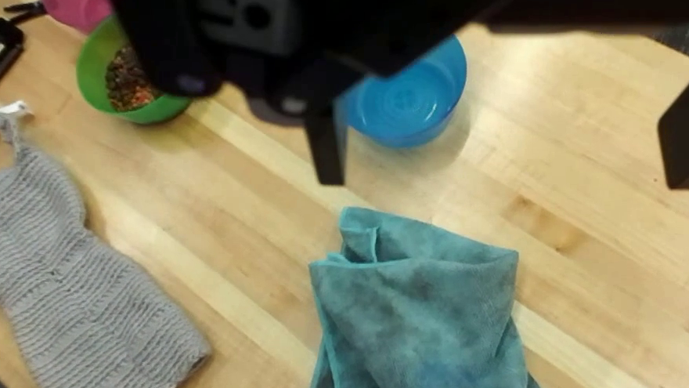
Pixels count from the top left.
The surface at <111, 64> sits 0.562 m from the camera.
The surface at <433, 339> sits 0.394 m from the camera.
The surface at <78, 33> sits 0.611 m from the camera.
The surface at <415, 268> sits 0.407 m from the camera.
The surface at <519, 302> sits 0.426 m from the camera.
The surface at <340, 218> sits 0.460 m from the camera.
